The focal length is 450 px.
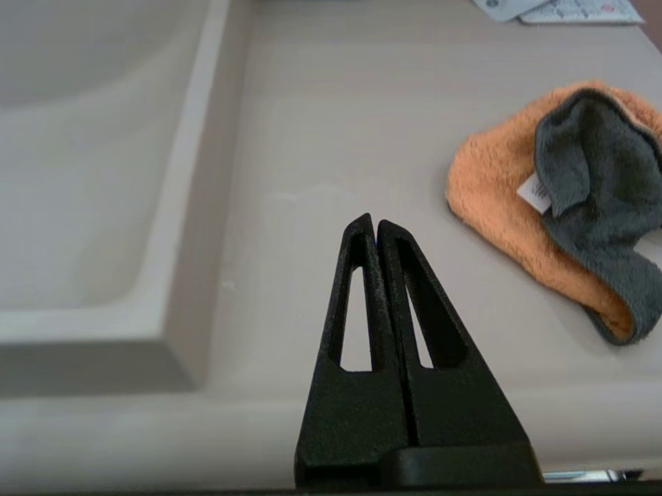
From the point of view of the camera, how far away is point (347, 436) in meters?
0.071

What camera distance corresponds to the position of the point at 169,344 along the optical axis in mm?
182

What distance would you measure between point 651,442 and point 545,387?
58mm

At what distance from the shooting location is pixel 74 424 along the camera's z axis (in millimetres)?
214

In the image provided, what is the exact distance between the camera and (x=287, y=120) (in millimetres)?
341

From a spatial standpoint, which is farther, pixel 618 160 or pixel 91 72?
pixel 91 72

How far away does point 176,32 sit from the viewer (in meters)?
0.401

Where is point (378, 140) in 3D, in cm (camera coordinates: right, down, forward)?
(3.5, -7.9, 32.8)

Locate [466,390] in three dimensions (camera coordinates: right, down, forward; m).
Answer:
(0.024, 0.025, 0.078)

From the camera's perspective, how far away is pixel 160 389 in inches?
8.41

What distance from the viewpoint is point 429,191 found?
0.972ft

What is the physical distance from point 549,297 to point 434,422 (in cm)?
20.6

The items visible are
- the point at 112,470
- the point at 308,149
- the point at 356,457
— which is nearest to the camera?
the point at 356,457

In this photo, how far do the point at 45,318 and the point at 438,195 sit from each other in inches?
8.95

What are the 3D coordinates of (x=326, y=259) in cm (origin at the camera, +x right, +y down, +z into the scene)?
(-0.3, 0.7, 26.5)

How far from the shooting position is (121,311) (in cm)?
18.1

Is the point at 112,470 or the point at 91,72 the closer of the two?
the point at 112,470

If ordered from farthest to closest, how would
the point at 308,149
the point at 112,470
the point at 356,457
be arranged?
the point at 308,149, the point at 112,470, the point at 356,457

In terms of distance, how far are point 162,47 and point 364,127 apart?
0.215m

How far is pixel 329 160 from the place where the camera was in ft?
1.034

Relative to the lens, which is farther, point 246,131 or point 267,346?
point 246,131

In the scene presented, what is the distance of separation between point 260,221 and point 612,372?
214 millimetres

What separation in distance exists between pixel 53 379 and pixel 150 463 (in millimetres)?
59
